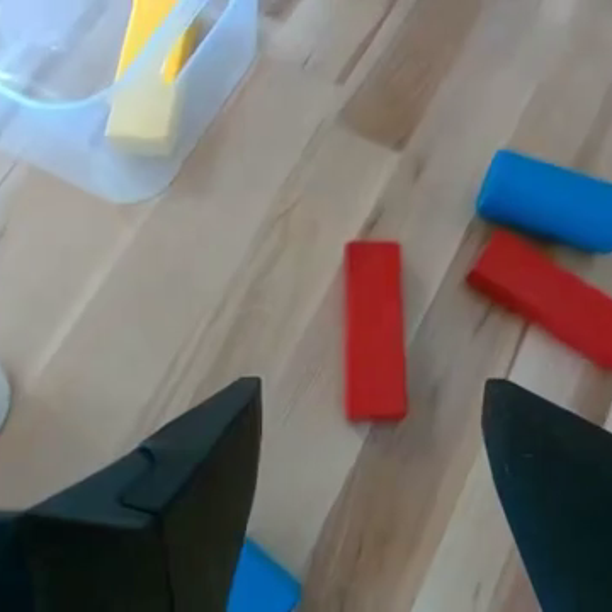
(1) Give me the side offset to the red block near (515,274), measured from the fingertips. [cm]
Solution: 7.0 cm to the right, more or less.
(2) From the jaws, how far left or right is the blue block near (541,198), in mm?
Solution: Just about 81 mm to the right.
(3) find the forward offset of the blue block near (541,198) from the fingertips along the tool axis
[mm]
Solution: 146 mm from the fingertips.
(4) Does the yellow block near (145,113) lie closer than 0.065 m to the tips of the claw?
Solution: No.
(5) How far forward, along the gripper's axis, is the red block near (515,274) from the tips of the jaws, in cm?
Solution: Approx. 13.5 cm.
